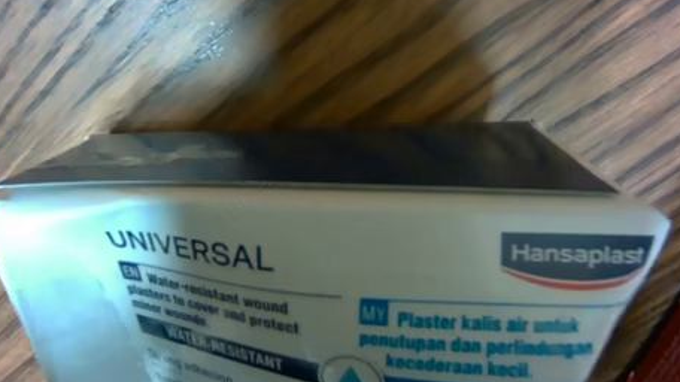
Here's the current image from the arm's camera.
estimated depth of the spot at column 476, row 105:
4 inches
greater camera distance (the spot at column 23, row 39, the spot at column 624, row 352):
the spot at column 624, row 352
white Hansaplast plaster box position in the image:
column 322, row 308
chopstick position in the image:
not in the image
